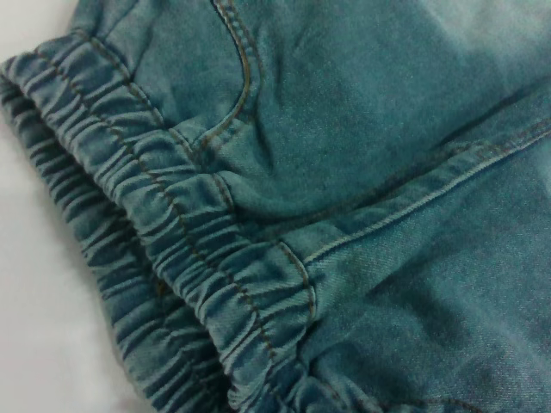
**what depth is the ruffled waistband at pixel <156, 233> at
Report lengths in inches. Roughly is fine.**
8 in.

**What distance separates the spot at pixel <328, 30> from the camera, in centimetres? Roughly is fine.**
27 cm.

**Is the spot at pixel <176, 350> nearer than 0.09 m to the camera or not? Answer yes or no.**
No.

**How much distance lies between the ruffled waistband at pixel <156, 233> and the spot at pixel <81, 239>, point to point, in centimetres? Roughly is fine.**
3 cm.

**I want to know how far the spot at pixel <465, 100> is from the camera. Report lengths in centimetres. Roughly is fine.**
30 cm.

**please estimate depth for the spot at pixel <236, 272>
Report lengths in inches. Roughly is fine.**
8 in.

